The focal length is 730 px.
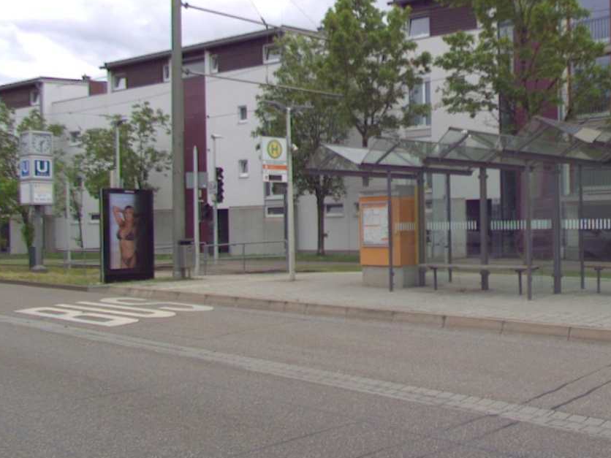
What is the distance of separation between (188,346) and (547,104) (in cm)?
1611

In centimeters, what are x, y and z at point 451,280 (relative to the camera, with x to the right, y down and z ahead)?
(304, 104, 1486)

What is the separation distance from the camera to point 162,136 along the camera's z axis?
1645 inches

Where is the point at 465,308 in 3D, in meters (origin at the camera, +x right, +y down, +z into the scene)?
(2.45, 1.19, 10.91)

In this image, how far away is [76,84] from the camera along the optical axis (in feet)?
167

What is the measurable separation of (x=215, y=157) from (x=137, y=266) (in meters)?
19.9

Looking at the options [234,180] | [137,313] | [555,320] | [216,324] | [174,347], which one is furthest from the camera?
[234,180]

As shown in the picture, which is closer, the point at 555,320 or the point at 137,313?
the point at 555,320

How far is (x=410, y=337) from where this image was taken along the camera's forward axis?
9.61 metres

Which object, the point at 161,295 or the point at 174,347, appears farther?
the point at 161,295

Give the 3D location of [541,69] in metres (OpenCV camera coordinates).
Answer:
(6.71, -4.42, 20.06)

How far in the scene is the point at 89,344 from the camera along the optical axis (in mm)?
10630

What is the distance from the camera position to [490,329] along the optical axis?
9.60 m

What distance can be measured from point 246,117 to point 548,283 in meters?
25.9

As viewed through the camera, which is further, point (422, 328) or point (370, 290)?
point (370, 290)

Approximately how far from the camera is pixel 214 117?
39176 millimetres

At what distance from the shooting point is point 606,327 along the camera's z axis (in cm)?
854

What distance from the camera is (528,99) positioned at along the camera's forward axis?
65.9ft

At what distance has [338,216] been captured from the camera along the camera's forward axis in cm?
3489

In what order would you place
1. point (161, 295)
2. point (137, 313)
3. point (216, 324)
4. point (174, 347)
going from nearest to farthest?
point (174, 347) < point (216, 324) < point (137, 313) < point (161, 295)

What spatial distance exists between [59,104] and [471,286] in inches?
1593

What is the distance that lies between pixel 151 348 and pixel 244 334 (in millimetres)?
1286

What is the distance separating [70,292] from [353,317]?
9961mm
